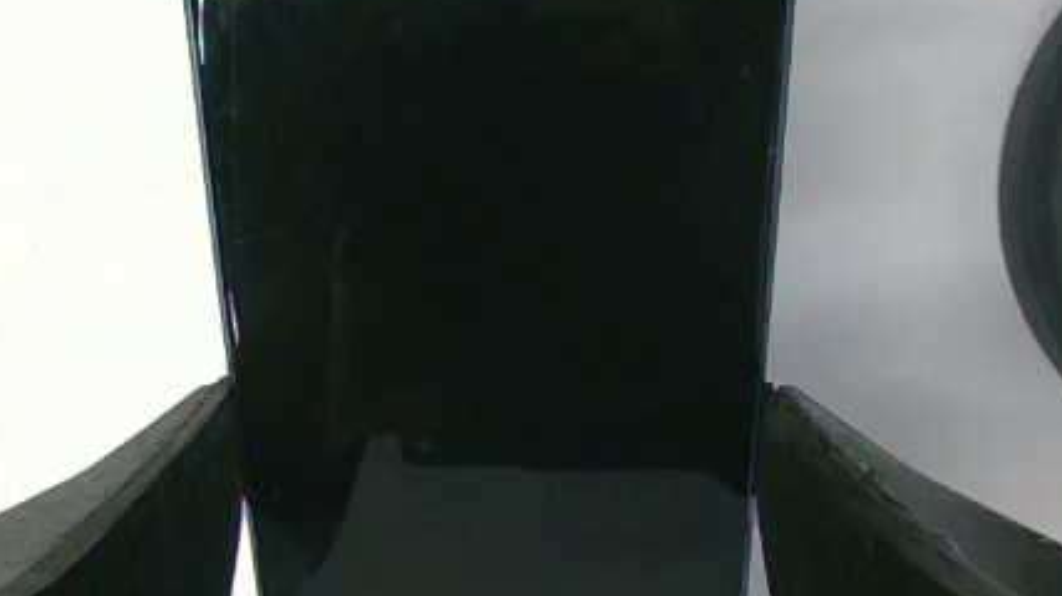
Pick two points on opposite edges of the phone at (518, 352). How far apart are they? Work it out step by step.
Actual span ≈ 6.9 cm
Edge pixels: (229, 352), (763, 352)
Span in the image = 763 - 229 = 534 px
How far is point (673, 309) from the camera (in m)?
0.136
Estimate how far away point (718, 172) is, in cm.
12.9
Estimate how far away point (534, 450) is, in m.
0.144
